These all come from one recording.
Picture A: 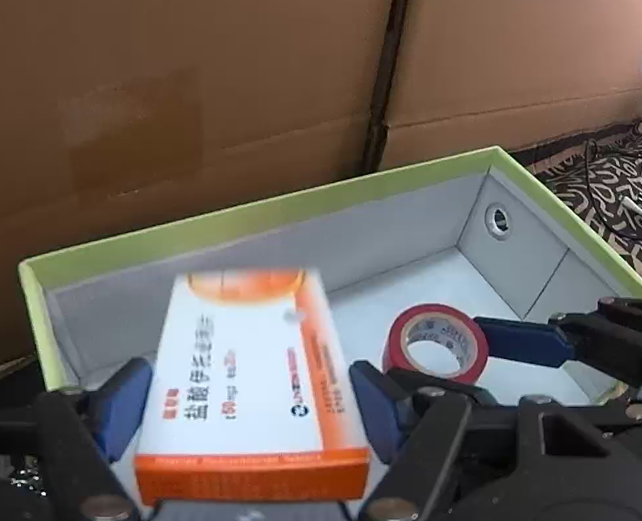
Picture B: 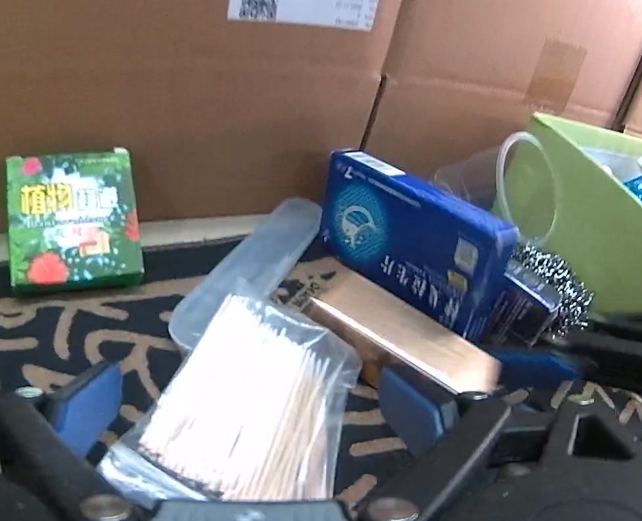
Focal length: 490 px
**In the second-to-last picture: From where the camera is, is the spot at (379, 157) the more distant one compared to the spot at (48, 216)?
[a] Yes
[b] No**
a

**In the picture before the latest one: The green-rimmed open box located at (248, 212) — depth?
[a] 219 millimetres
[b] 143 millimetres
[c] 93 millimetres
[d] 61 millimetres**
a

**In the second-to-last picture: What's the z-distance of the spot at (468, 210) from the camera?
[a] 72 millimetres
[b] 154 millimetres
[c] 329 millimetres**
c

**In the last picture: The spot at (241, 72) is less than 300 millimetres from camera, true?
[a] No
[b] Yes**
b

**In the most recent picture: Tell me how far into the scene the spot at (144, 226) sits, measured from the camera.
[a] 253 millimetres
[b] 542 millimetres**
a

